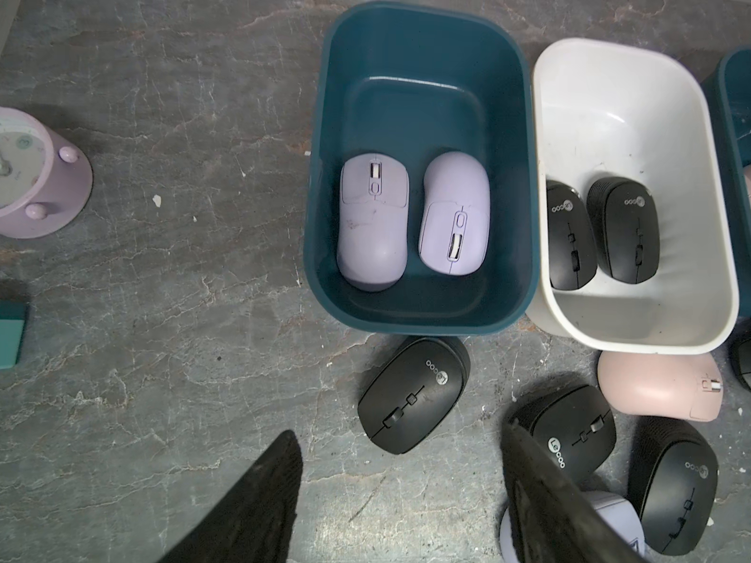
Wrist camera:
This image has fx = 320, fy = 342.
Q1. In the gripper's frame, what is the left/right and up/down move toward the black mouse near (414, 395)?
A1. You'd move 8 mm right and 94 mm down.

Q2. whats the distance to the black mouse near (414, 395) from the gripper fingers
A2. 145 mm away.

